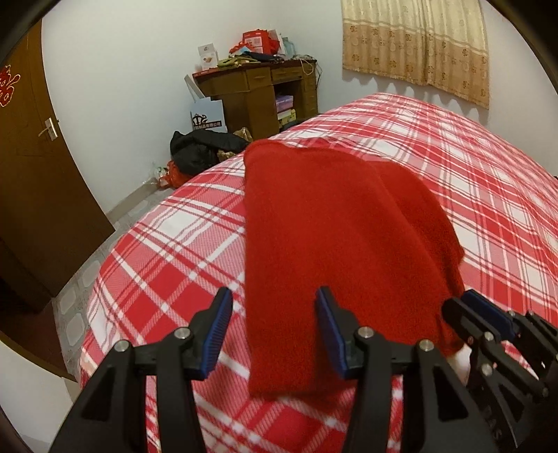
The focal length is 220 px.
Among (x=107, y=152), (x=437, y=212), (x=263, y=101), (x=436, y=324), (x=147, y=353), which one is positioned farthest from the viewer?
(x=263, y=101)

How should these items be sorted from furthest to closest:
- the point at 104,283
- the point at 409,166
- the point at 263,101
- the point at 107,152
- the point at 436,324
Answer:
the point at 263,101 → the point at 107,152 → the point at 409,166 → the point at 104,283 → the point at 436,324

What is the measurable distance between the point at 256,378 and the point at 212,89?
1686 mm

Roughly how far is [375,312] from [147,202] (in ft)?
5.102

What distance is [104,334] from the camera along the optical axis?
0.140 metres

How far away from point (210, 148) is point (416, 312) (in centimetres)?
138.6

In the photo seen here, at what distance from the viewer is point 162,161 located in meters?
1.389

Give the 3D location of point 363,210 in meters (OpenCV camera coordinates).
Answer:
(0.068, -0.021, 0.151)

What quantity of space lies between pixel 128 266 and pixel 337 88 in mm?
2185

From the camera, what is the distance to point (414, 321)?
102mm

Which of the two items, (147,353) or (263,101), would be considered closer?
(147,353)

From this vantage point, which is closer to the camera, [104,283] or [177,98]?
[104,283]

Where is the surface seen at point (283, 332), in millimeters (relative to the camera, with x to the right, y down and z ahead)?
(5, 50, 108)

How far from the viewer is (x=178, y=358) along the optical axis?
0.061 m

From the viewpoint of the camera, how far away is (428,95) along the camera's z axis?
1.122m

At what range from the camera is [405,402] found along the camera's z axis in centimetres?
5.1

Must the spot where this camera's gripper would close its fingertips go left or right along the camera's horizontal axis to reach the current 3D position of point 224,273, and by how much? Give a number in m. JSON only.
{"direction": "left", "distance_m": 0.038}

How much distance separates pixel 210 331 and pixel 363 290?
8.7 cm

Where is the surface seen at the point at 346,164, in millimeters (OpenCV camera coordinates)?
(71, -72, 192)

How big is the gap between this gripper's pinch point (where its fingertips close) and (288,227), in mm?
47

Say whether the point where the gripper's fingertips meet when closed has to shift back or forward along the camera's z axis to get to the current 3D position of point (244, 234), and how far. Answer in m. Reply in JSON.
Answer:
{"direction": "forward", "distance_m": 0.061}

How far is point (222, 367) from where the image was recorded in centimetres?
11.9

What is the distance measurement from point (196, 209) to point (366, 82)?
6.621 ft

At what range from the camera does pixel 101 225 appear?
3.365ft

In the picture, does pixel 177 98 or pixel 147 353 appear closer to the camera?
pixel 147 353

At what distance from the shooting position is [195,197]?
246mm

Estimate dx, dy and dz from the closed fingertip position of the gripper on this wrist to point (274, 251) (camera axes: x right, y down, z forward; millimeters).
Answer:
(1, -27, 7)
